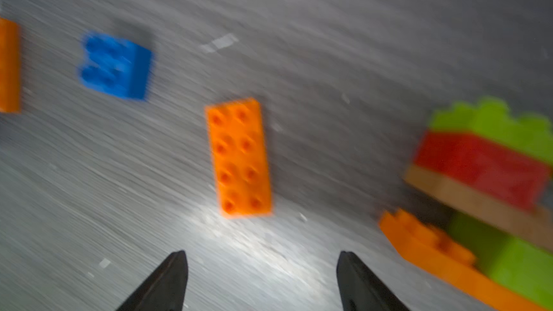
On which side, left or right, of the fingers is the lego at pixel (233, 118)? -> left
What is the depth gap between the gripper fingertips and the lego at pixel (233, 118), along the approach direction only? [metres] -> 0.054 m
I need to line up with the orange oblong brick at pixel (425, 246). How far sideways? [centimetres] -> 6.7 cm right
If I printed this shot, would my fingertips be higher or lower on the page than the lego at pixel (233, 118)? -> lower
